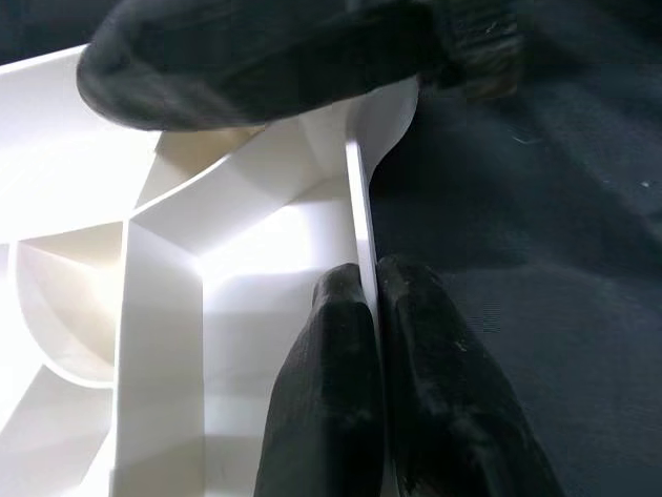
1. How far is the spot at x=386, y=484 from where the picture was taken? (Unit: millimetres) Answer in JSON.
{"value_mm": 72}
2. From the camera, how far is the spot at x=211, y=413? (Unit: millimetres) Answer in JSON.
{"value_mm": 144}
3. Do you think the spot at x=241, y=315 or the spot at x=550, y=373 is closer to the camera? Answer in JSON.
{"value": "spot at x=550, y=373"}
